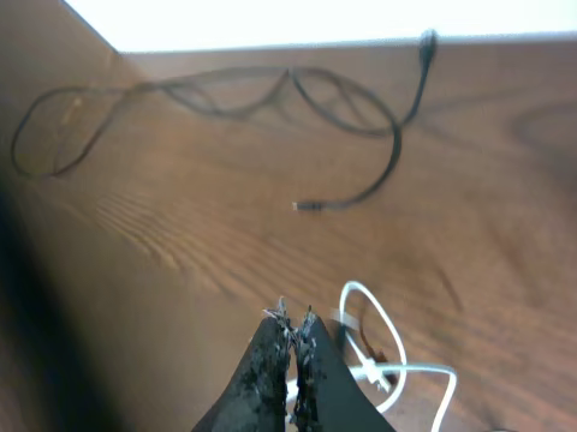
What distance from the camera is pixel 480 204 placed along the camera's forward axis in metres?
0.333

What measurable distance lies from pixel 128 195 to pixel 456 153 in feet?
1.494

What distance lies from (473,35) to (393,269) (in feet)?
0.878

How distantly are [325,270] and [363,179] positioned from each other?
10.2 centimetres

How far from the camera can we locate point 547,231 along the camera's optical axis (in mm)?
300

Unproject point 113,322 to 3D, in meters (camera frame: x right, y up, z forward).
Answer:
(-0.217, -0.132, 0.480)

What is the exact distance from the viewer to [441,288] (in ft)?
1.046

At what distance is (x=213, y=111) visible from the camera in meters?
0.574

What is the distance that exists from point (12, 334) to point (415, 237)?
0.589 meters

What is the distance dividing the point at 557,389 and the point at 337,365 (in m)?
0.266

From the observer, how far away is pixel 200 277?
1.462ft

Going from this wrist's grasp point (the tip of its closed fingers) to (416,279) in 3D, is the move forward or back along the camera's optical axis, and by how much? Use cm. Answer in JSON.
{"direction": "forward", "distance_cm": 23.7}

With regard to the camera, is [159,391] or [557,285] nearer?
[557,285]

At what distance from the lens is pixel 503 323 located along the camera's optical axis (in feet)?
0.944

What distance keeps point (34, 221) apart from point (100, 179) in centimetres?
16.4

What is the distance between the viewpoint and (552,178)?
1.032ft

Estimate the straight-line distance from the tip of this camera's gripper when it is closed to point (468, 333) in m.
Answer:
0.249

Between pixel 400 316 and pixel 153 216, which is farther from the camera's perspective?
pixel 153 216

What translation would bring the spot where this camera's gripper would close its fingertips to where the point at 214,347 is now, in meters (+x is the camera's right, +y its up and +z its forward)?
(-0.074, -0.100, 0.301)

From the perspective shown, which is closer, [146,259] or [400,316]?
[400,316]

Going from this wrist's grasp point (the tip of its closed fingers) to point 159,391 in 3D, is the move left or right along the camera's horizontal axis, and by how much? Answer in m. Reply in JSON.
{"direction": "left", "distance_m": 0.133}

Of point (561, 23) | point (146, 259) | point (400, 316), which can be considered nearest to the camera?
point (400, 316)

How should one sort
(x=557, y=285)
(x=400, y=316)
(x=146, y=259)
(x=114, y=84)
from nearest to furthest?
(x=557, y=285)
(x=400, y=316)
(x=146, y=259)
(x=114, y=84)

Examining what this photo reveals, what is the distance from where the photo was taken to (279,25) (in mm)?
536

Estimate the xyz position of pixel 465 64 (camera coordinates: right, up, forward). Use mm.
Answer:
(183, 157, 401)

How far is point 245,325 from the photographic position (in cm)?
38.9

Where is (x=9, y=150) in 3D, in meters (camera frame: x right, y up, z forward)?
(-0.539, 0.126, 0.740)
